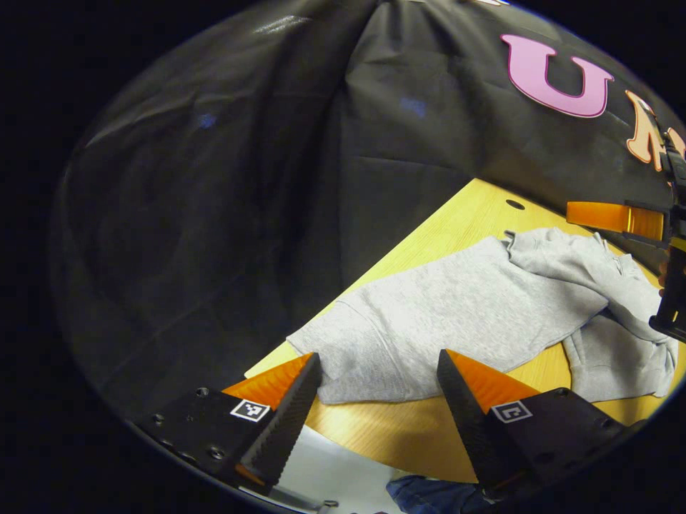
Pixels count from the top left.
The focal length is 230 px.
[request] Estimate how far the spot at 504,261 lies from the spot at 216,345 in the physical scene. [cm]
[reply] 64.7
[request] Estimate how far the spot at 332,128 lies from the spot at 346,276 in the physical scene. [cm]
[reply] 58.9
[request] Estimate how far the spot at 566,324 lies from the spot at 354,340 in the physical scene. [cm]
[reply] 24.0
[request] Tell me the distance between the camera and the spot at 354,340. [cm]
[reply] 17.1
